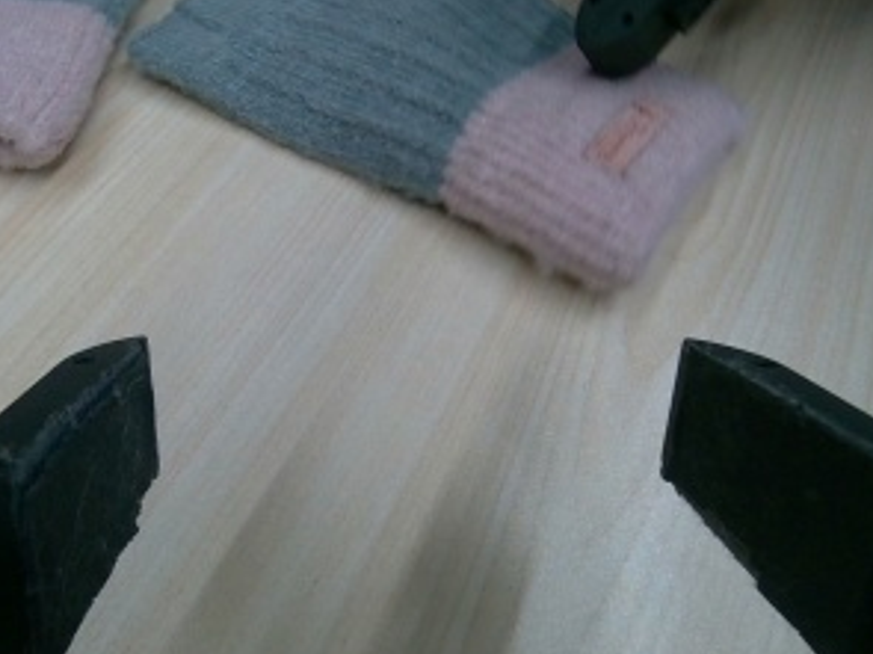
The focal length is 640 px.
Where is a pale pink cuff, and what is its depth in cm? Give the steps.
Position in the image: (587, 152)
Edge pixels: (492, 95), (683, 209)
Size in pixels = √((683 − 492)² + (209 − 95)²) = 222 px
Real size ≈ 5.7 cm
Distance = focal length × real size / size in pixels = 640 × 5.7 / 222 = 16.4 cm
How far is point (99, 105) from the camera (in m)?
0.182
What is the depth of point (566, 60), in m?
0.183
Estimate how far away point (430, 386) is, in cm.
14.7
